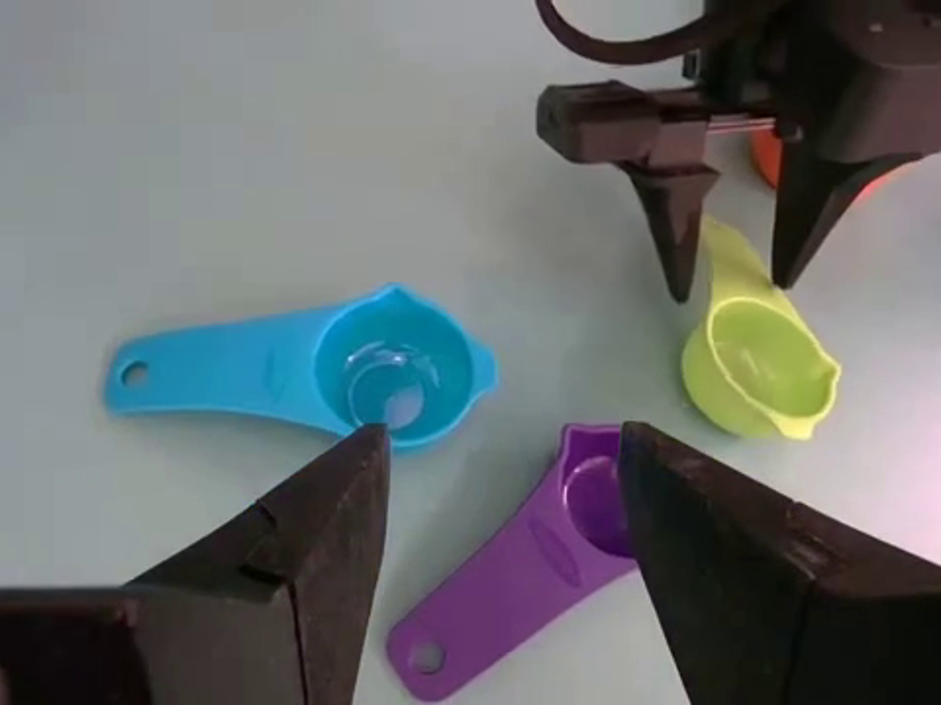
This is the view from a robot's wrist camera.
- If you edit the photo so the blue cup located at [395, 373] and the purple cup located at [591, 492] trade places, would the purple cup located at [591, 492] then be on the right or left of the blue cup located at [395, 373]?
(a) left (b) right
- (a)
- A caption banner slides in from one edge of the photo. From which edge, top or bottom, must it come to cover the blue cup located at [395, 373] before the purple cup located at [591, 492]?
(a) top (b) bottom
- (a)
- If someone said the purple cup located at [591, 492] is to the right of the blue cup located at [395, 373] in this photo, would they be wrong?
(a) yes (b) no
- (b)
